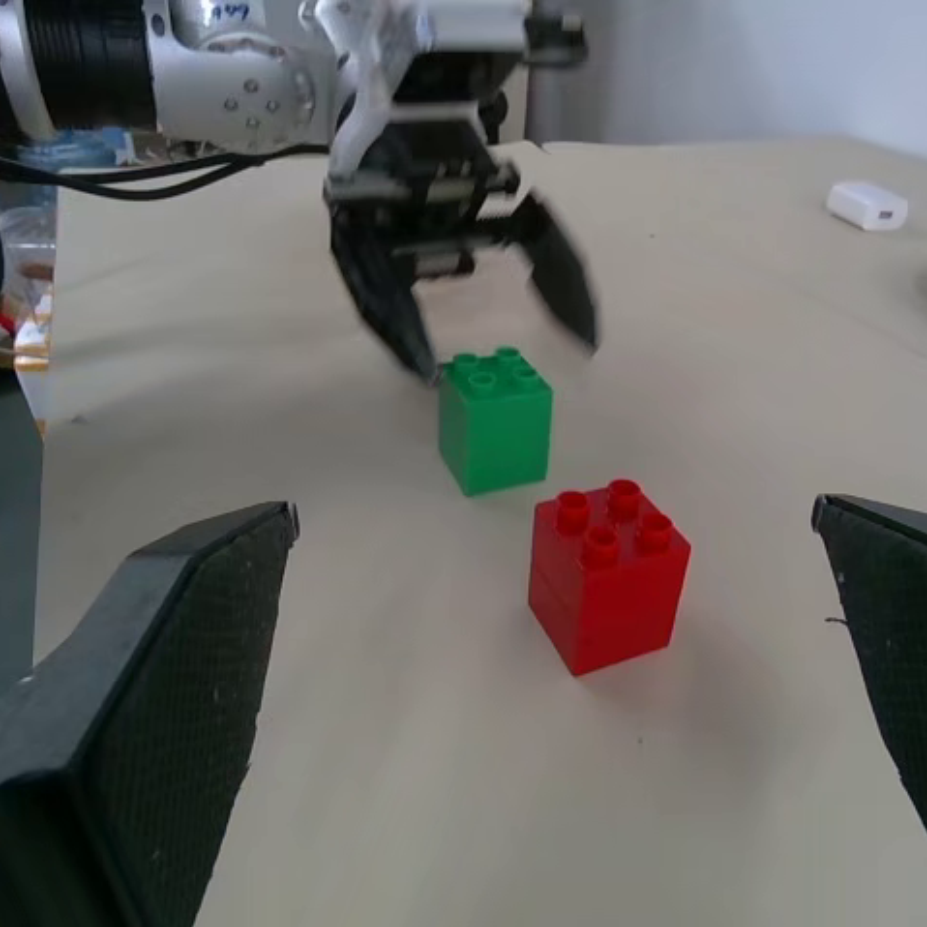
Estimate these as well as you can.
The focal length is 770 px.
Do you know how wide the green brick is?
4.0 cm.

